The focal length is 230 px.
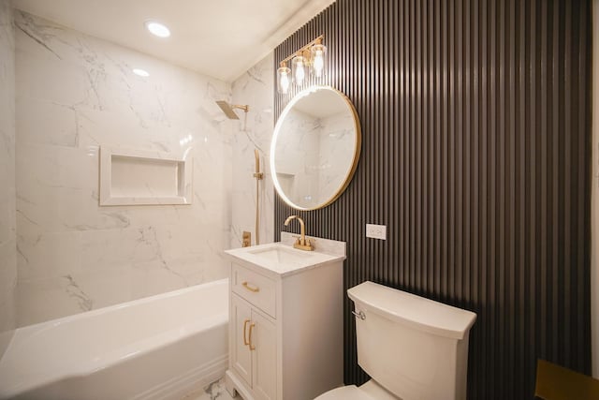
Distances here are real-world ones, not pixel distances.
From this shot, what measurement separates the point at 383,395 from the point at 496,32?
1.60 meters

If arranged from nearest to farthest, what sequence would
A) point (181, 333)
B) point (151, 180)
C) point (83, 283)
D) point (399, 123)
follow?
point (399, 123)
point (181, 333)
point (83, 283)
point (151, 180)

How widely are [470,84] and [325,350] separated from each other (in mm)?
1538

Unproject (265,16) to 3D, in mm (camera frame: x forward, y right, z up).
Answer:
(1703, -251, 1348)

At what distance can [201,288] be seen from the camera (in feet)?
7.93

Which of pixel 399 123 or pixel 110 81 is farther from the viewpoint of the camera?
pixel 110 81

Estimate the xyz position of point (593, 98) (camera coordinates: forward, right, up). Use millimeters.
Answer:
(771, 979, 336)

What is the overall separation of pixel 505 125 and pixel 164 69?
2693mm

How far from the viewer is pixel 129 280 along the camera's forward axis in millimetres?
2076

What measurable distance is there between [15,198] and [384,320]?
8.16 ft

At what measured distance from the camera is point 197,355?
1.61 m

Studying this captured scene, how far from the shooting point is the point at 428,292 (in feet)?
3.70

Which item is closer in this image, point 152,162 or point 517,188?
point 517,188

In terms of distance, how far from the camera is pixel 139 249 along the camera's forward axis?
6.98 ft

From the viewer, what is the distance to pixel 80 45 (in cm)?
185

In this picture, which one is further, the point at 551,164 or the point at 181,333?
the point at 181,333

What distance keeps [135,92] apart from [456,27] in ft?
7.97

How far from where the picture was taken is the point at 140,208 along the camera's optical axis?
2129 millimetres

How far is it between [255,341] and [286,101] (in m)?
1.71

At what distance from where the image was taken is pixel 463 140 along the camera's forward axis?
3.36ft

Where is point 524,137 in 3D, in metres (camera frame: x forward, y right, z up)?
(0.88, 0.85, 0.24)

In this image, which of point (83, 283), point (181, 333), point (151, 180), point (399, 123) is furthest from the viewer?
point (151, 180)

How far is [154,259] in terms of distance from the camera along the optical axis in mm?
2213
